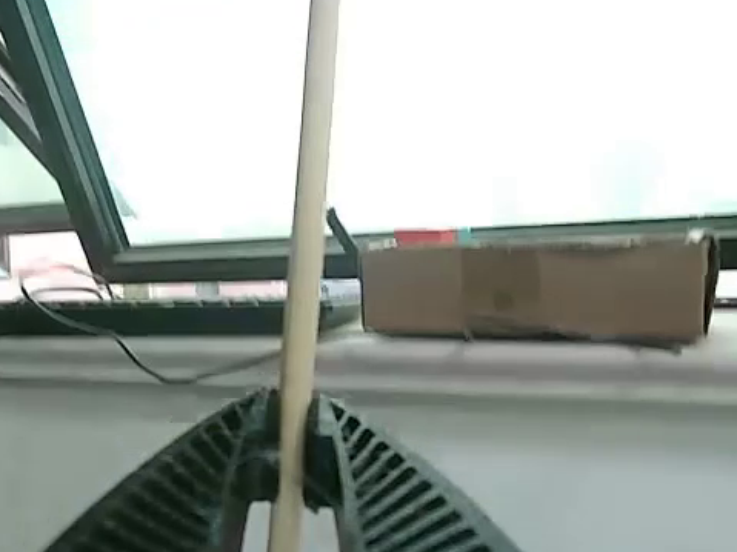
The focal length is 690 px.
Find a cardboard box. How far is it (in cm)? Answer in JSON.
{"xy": [536, 292], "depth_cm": 37.5}
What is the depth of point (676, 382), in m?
0.351
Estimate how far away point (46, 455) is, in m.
0.539
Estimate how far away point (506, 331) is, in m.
0.384
